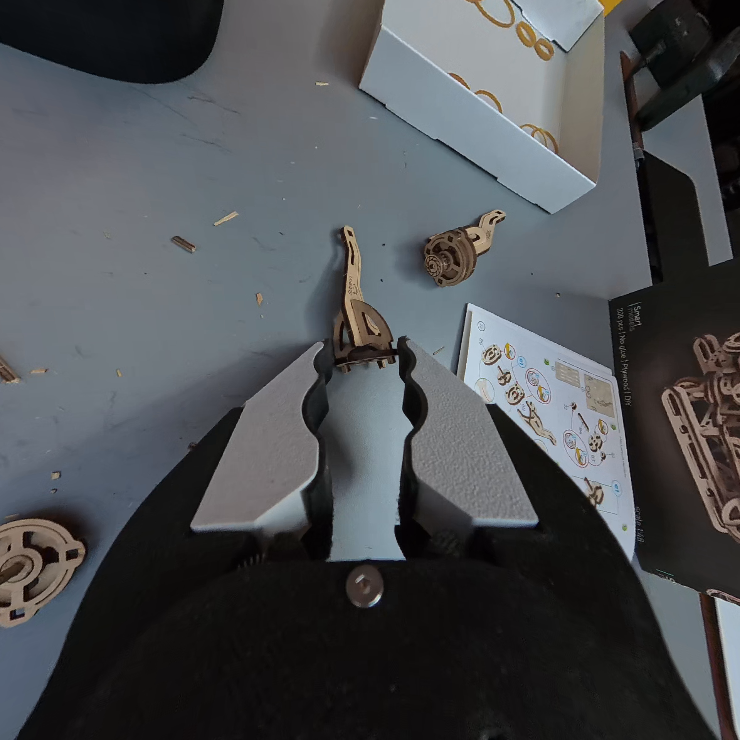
> how far away is the spot at (706,407) from the spot at (28,271)
In cm, please. Digits only.
34.7
> What depth does the camera see the spot at (300,277) at? In cm, please. Digits only.
15.6
> Is the spot at (28,271) nearer to the point the photo was taken from than the spot at (725,703)?
Yes.
> How far is the spot at (706,407) from me, looking through this camera? In cm, please. Digits only.
19.1
> How far does the spot at (538,179) lie from the point of view of this shot? In cm, please. Digits only.
21.5
> Kindly provide the distance between the spot at (478,51) and the spot at (538,179). In cm, please. Digits only.
11.9
> The spot at (300,277) to the spot at (725,703), how far? In cm, please. Digits only.
43.0
